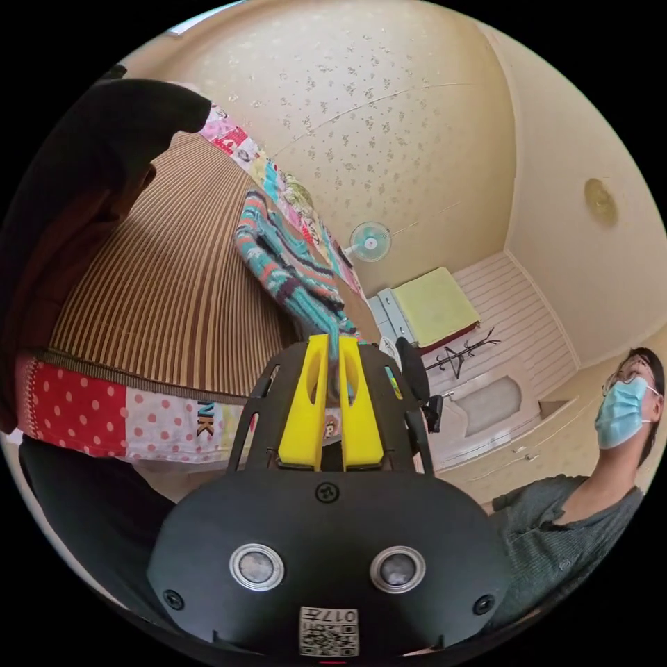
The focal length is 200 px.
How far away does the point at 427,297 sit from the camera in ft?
9.227

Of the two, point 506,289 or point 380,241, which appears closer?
point 380,241

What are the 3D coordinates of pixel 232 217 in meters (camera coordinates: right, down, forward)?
(-0.289, -0.343, 0.442)

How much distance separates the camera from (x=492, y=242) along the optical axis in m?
2.479

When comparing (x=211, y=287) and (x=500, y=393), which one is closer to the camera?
(x=211, y=287)

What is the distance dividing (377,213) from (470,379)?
2623 mm

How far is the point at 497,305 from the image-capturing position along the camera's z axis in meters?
2.578

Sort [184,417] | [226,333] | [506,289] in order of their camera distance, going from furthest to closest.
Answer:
[506,289] → [226,333] → [184,417]

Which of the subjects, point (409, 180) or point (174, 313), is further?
point (409, 180)

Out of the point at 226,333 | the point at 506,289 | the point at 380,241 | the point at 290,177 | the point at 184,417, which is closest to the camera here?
the point at 184,417

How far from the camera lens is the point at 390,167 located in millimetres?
1385

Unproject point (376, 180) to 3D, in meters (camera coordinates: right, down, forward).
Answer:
(0.399, -1.554, 1.507)

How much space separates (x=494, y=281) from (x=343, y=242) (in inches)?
109.50

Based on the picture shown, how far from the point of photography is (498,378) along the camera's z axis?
7.596 ft

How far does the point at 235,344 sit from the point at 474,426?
130.27 inches

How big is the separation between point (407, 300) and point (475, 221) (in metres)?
1.640

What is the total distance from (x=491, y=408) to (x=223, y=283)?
3411 millimetres

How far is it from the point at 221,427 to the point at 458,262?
3782mm

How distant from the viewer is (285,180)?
4.021ft

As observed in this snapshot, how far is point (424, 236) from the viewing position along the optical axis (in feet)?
7.426

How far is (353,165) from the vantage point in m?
1.345

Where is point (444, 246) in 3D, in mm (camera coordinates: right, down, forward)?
(1634, -1392, 2475)

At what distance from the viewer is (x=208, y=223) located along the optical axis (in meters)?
0.347
